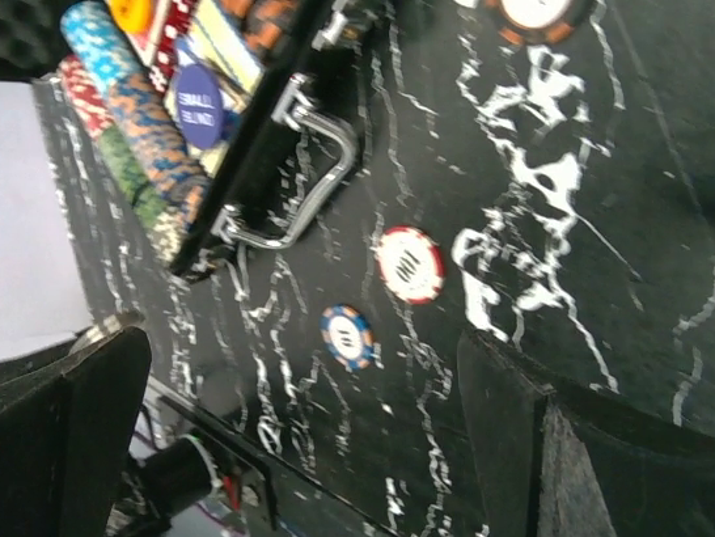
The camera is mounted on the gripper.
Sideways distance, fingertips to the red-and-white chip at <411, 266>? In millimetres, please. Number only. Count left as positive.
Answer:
-50
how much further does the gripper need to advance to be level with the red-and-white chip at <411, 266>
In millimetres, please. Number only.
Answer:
103
